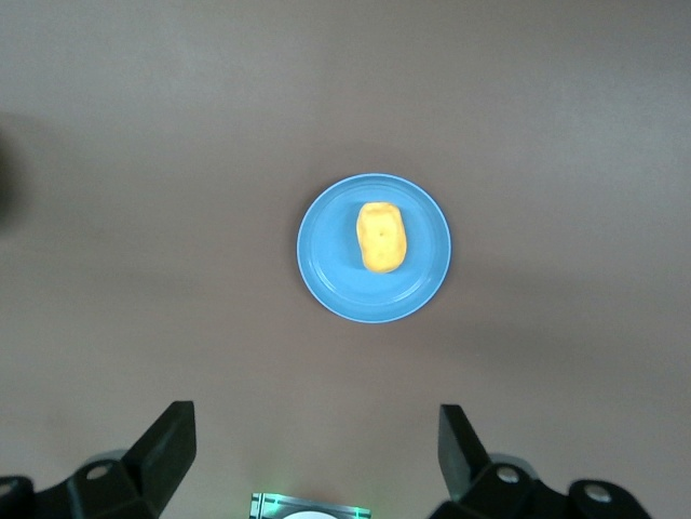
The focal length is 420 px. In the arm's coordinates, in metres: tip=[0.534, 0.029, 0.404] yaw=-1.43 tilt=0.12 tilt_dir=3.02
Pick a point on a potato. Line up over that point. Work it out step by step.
Potato: pixel (382, 240)
Going straight down, the gripper lands at: (346, 235)
Gap right in the picture ≈ 0.045 m
Gap up in the picture ≈ 0.002 m
Picture right, in the arm's axes = (cos(yaw), sin(yaw)) = (cos(-1.43), sin(-1.43)) = (0.140, -0.990)
Picture up, in the arm's axes = (-sin(yaw), cos(yaw)) = (0.990, 0.140)
Move = gap right · picture right + gap up · picture up = 0.045 · (0.140, -0.990) + 0.002 · (0.990, 0.140) = (0.008, -0.044) m
Goal = tip + move = (0.534, 0.029) + (0.008, -0.044) = (0.542, -0.015) m
Length of the move = √(0.008² + (-0.044)²) = 0.045 m
Already lined up (within 0.02 m)? 0.045 ≥ 0.02, so no
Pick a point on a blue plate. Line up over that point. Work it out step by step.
Blue plate: pixel (358, 294)
Going straight down, the gripper lands at: (346, 235)
Gap right in the picture ≈ 0.016 m
Gap up in the picture ≈ -0.082 m
Picture right, in the arm's axes = (cos(yaw), sin(yaw)) = (cos(-1.43), sin(-1.43)) = (0.140, -0.990)
Picture up, in the arm's axes = (-sin(yaw), cos(yaw)) = (0.990, 0.140)
Move = gap right · picture right + gap up · picture up = 0.016 · (0.140, -0.990) + (-0.082) · (0.990, 0.140) = (-0.079, -0.027) m
Goal = tip + move = (0.534, 0.029) + (-0.079, -0.027) = (0.455, 0.002) m
Length of the move = √((-0.079)² + (-0.027)²) = 0.083 m
Already lined up (within 0.02 m)? 0.083 ≥ 0.02, so no
